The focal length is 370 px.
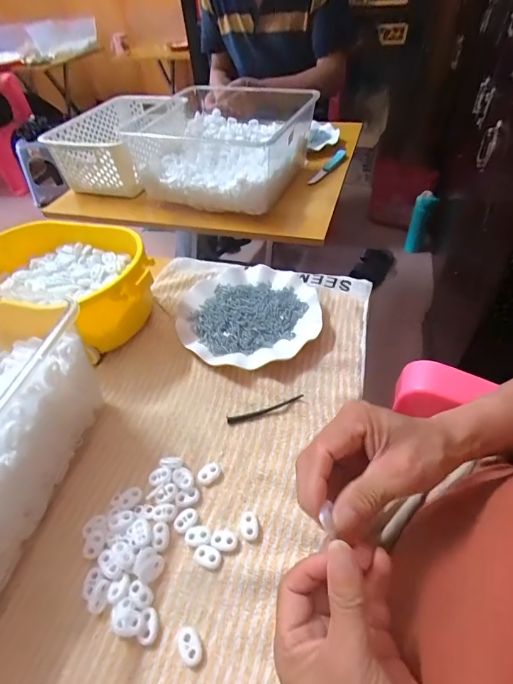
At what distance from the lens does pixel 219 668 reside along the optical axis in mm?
260

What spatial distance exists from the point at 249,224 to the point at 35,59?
2.233 m

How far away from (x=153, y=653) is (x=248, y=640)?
0.070 meters

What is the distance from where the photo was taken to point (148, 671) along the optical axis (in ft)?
0.865

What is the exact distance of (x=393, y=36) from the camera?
1.341m

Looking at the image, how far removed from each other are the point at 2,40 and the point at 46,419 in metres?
2.677

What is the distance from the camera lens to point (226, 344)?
1.464ft

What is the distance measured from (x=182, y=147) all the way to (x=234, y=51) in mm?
648

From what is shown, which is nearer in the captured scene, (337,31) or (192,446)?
(192,446)

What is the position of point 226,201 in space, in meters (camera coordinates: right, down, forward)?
(-0.055, -0.258, 0.674)

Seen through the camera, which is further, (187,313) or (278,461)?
(187,313)

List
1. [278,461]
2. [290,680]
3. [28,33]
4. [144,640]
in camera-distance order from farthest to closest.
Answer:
[28,33], [278,461], [144,640], [290,680]

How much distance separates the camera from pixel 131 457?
376mm

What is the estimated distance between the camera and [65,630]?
0.286 metres

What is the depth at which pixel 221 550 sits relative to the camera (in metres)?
0.307

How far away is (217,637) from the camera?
0.893ft

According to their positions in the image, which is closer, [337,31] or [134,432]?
[134,432]

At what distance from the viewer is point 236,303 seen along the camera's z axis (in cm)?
49.2

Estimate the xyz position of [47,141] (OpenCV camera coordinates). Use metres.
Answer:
(-0.421, -0.405, 0.741)

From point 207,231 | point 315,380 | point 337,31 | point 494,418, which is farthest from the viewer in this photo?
point 337,31

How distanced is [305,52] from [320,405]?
3.961ft

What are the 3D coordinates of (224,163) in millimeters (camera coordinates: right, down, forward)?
(-68, -373, 769)

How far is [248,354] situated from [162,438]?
138mm
